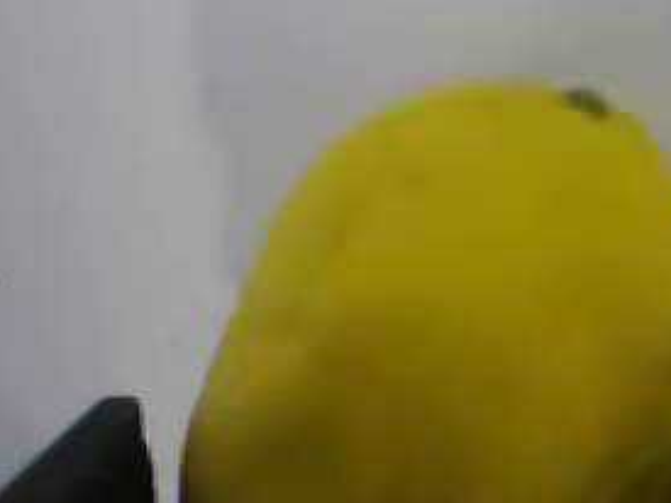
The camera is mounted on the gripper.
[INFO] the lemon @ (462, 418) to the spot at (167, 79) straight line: 0.068 m
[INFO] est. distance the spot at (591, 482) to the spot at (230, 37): 0.071 m
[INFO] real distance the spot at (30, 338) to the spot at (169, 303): 0.023 m
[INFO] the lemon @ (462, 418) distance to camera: 0.100 m
